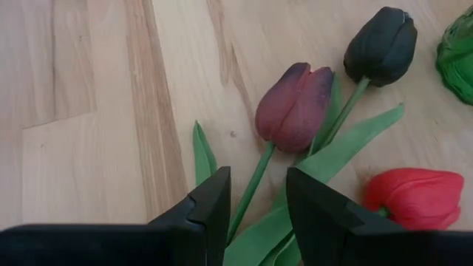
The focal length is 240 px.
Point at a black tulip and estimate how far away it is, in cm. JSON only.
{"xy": [381, 47], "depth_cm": 12.0}
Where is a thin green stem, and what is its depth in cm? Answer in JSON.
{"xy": [363, 83], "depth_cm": 12.9}
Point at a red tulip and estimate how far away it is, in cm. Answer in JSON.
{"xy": [417, 192], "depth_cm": 10.0}
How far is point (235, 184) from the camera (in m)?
0.131
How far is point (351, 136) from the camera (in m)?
0.115
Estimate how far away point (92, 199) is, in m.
0.131
